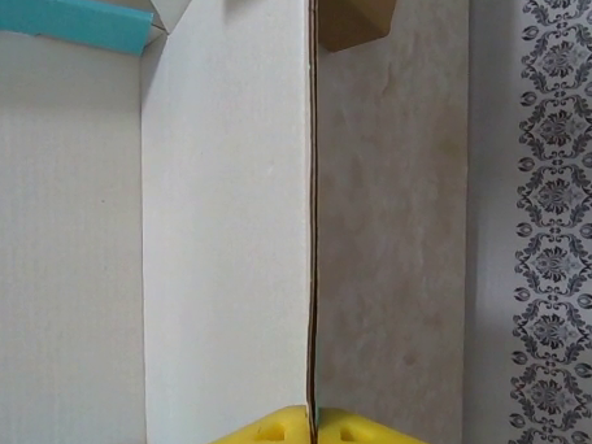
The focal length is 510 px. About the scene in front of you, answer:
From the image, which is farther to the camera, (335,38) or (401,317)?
(401,317)

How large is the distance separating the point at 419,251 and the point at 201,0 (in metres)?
0.303

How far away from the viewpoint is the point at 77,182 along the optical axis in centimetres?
23.3

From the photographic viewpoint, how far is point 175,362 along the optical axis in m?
0.206

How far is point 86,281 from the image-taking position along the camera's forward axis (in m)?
0.234

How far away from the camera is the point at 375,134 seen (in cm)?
39.1

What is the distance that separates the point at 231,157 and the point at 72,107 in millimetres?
116

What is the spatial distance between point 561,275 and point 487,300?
0.241ft

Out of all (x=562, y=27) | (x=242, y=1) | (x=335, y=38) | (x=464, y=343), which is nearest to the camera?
(x=242, y=1)

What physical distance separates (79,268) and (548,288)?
1.273 feet

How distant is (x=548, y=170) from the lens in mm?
449

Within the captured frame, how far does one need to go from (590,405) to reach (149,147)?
0.410m

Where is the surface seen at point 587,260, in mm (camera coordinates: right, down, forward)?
(246, 32, 423)

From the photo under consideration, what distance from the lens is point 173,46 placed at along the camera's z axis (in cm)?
20.7

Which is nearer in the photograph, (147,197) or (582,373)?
(147,197)

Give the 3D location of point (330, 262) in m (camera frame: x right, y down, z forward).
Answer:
(0.024, 0.029, 0.360)

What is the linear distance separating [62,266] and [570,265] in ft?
1.304

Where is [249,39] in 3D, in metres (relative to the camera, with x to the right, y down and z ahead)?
(-0.013, -0.050, 0.142)

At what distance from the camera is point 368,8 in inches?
12.17

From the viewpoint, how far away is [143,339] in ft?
0.811

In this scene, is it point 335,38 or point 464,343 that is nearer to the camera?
point 335,38

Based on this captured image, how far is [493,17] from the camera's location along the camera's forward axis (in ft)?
1.608

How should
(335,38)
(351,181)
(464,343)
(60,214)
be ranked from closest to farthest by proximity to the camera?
(60,214) → (335,38) → (351,181) → (464,343)
